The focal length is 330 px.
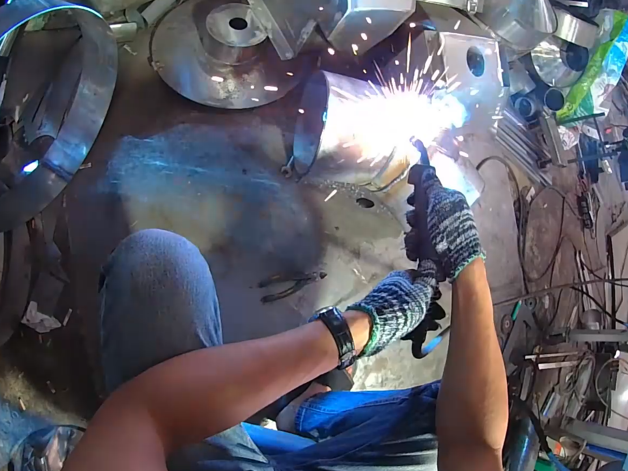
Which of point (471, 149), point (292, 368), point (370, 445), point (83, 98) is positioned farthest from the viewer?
point (471, 149)

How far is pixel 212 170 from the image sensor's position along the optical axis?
753mm

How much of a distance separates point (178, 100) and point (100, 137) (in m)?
0.22

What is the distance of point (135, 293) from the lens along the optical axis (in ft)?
0.89

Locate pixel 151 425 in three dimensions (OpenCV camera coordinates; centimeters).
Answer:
(-13.0, 14.9, 20.7)

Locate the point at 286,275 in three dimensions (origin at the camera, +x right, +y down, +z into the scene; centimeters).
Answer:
(-6.7, 9.7, 79.8)

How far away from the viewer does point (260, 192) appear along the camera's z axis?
31.23 inches

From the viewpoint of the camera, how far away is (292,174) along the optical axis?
82.0 cm

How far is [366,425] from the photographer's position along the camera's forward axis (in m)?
0.47

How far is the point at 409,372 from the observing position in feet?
2.98

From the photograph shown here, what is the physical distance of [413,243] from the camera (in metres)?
0.44

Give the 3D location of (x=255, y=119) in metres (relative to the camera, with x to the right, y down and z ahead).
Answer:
(-0.150, -0.299, 0.805)

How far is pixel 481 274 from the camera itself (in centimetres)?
36.9

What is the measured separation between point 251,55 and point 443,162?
0.59m

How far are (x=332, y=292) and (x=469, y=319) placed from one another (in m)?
0.49

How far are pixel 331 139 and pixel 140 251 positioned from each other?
1.169 feet

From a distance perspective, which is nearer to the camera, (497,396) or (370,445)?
(497,396)

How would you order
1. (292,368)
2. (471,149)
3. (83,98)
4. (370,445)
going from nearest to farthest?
(292,368), (370,445), (83,98), (471,149)

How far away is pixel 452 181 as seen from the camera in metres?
0.57

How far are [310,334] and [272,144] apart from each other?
2.008 ft

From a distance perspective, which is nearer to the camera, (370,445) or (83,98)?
(370,445)

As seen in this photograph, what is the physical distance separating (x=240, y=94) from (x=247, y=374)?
28.40 inches

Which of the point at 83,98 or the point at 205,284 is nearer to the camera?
the point at 205,284
